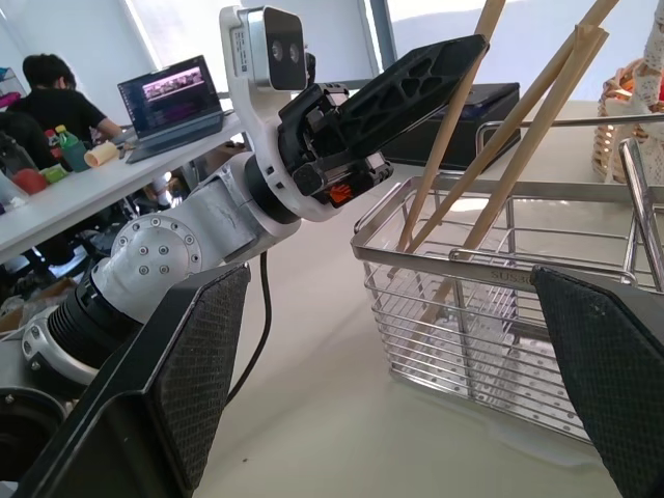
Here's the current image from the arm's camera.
Tell me which of the spot at pixel (516, 381) and the spot at pixel (171, 86) is more distant from the lens. Answer in JSON.

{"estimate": "spot at pixel (171, 86)"}

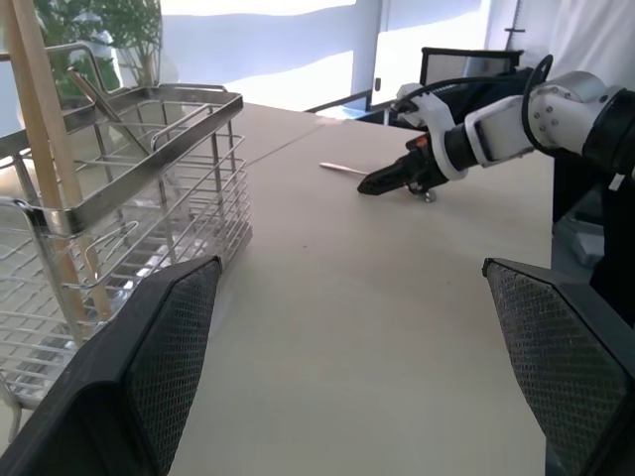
Tell me which of the spot at pixel (62, 184) and the spot at pixel (241, 245) is more distant from the lens. Answer in JSON.

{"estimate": "spot at pixel (241, 245)"}

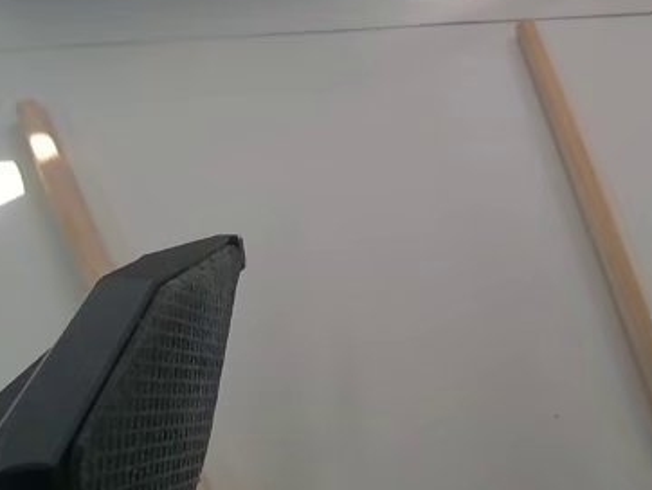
Tell me which of the spot at pixel (213, 384) and the spot at pixel (364, 458) is more distant from the lens. Answer in JSON.

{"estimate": "spot at pixel (364, 458)"}

